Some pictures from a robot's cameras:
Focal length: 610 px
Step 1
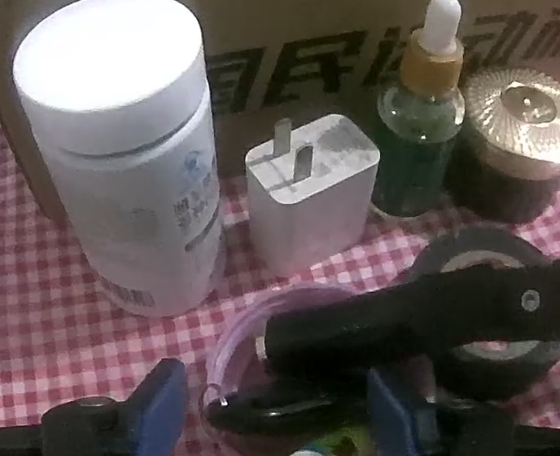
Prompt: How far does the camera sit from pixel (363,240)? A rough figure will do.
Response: 0.24 m

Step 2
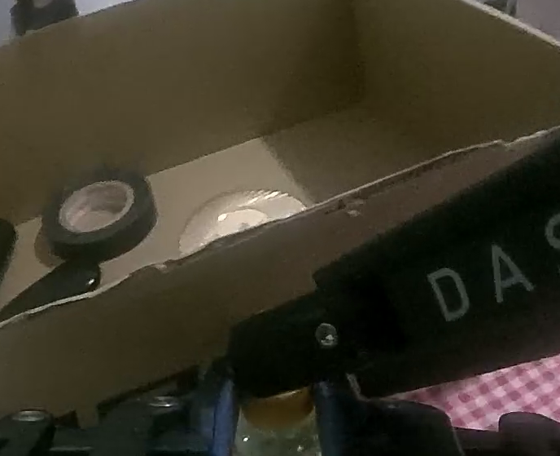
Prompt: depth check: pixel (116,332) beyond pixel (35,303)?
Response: no

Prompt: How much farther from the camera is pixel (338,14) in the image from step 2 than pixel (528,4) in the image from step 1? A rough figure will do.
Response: 0.14 m

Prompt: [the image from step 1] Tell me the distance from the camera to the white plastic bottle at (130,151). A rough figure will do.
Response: 0.15 m

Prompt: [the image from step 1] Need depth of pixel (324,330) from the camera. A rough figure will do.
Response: 0.18 m

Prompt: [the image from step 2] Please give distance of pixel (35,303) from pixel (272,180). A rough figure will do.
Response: 0.15 m

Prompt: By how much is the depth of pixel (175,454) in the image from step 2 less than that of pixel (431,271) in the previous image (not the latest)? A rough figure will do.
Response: 0.12 m

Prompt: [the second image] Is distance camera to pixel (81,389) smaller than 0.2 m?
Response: yes

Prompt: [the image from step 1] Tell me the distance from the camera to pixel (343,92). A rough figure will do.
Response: 0.24 m

